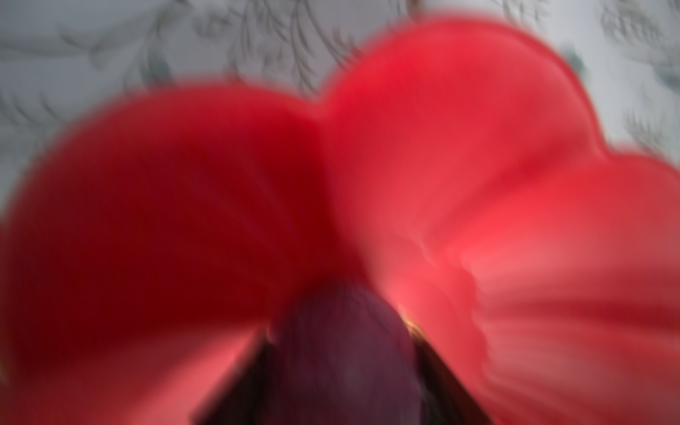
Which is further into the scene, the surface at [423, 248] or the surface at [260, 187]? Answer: The surface at [423, 248], it's more distant.
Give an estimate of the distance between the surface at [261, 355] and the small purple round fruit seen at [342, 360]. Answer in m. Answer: Just about 0.034 meters.
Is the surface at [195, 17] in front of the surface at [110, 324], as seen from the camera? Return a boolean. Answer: False
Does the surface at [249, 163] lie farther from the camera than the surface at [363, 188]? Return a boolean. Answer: False
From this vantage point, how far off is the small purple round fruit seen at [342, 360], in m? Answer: Close to 0.066 meters.
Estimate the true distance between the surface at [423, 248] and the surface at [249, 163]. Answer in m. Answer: About 0.090 meters, straight-line.
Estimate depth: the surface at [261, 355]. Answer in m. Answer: The camera is 0.083 meters from the surface at [261, 355].
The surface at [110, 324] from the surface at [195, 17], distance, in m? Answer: Best guess: 0.100 meters.
